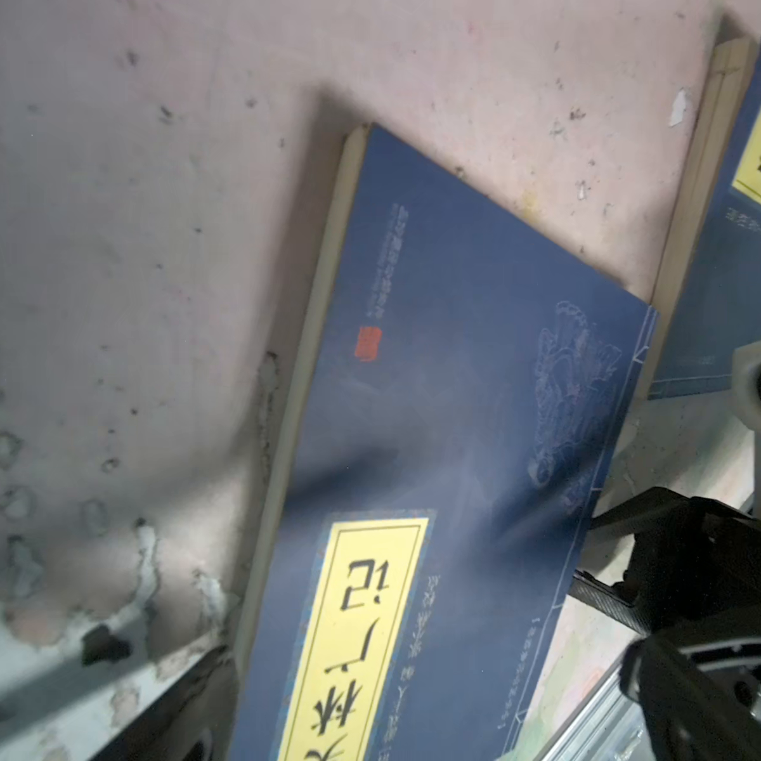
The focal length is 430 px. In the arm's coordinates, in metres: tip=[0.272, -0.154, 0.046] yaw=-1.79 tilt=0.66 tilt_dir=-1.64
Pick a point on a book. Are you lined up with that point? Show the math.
Book: at (475, 344)
Spot straight below the gripper: (367, 585)
Offset right in the picture ≈ 0.037 m
Offset up in the picture ≈ 0.056 m
Picture right, in the arm's axes = (cos(yaw), sin(yaw)) = (cos(-1.79), sin(-1.79)) = (-0.217, -0.976)
Picture up, in the arm's axes = (-sin(yaw), cos(yaw)) = (0.976, -0.217)
Move = offset right * picture right + offset up * picture up = 0.037 * (-0.217, -0.976) + 0.056 * (0.976, -0.217) = (0.047, -0.048) m
Target = tip + move = (0.272, -0.154) + (0.047, -0.048) = (0.319, -0.202) m
Distance to move = sqrt(0.047^2 + (-0.048)^2) = 0.067 m
Lined up (within 0.02 m)? 0.067 >= 0.02, so no
